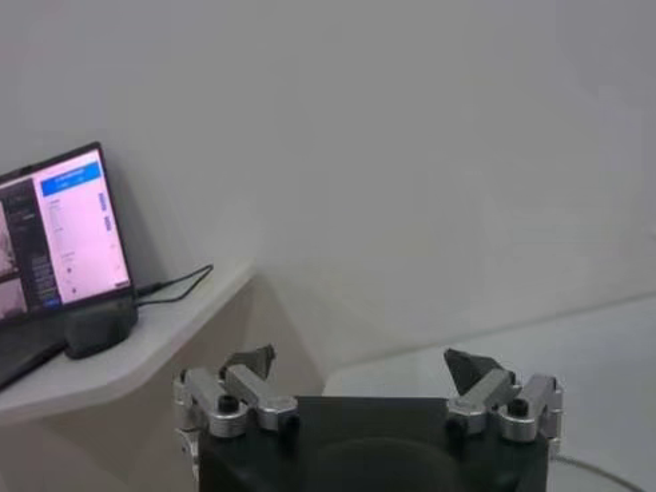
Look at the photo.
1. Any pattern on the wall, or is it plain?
Plain, no pattern
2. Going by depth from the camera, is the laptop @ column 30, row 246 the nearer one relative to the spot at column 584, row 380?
Nope
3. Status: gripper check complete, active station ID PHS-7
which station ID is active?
The active station ID is PHS-7.
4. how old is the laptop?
Can't tell the laptop's age from the photo.
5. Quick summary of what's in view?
A gripper with two open fingers faces a pale wall, with a lit laptop and a dark mouse-like object on a white surface at left.
